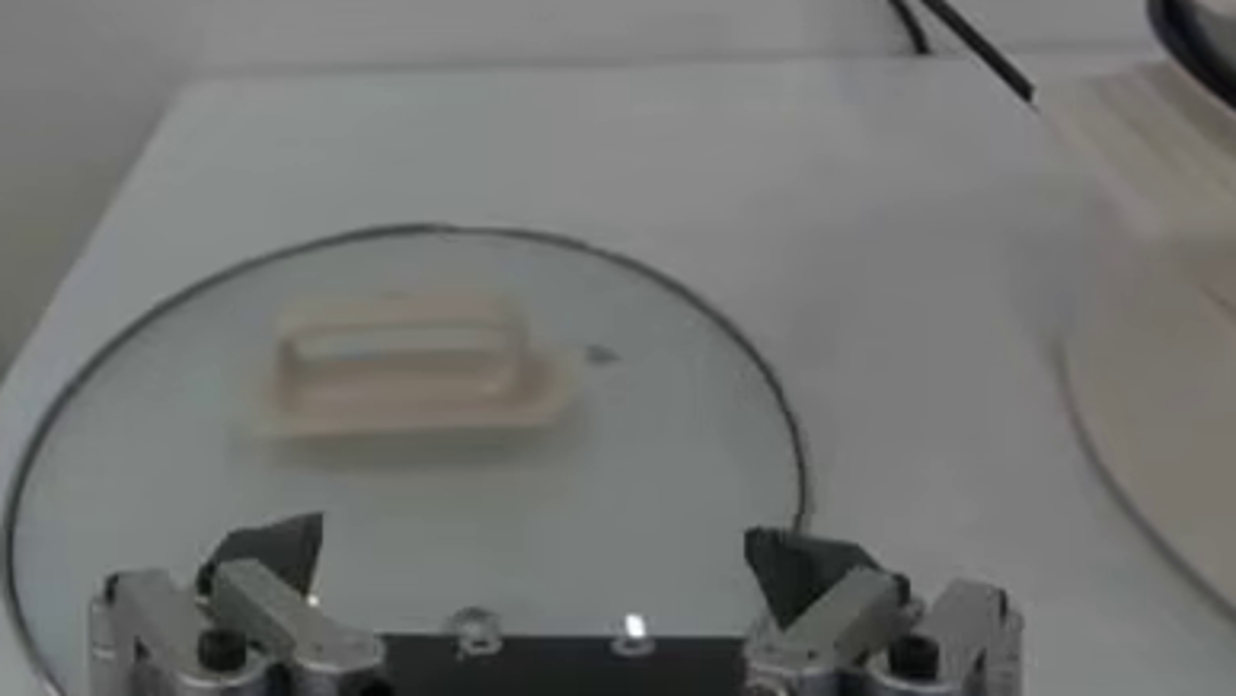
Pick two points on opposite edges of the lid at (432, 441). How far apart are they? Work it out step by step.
Real size ≈ 28.7 cm
Edge pixels: (17, 476), (790, 412)
Size in pixels = √((790 - 17)² + (476 - 412)²) = 776 px
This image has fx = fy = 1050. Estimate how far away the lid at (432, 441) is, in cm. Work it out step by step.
Depth = focal length × real size / size in pixels = 1050 × 28.7 / 776 = 38.8 cm
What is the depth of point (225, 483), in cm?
37.5
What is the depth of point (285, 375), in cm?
36.2
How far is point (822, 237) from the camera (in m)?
0.48
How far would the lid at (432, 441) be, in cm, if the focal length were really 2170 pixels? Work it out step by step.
Depth = focal length × real size / size in pixels = 2170 × 28.7 / 776 = 80.3 cm
